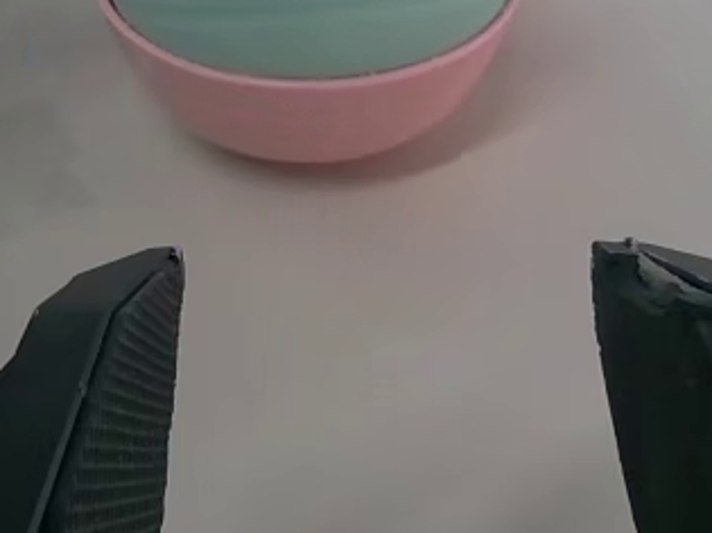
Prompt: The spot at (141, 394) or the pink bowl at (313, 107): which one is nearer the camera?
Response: the spot at (141, 394)

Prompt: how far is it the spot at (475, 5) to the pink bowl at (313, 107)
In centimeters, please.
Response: 5.4 centimetres

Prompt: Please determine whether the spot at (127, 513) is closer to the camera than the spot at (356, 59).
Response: yes

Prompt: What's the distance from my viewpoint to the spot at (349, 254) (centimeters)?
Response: 25.7 centimetres

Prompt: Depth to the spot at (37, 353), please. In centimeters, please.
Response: 7.2 centimetres

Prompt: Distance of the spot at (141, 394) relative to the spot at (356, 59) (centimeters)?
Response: 17.2 centimetres

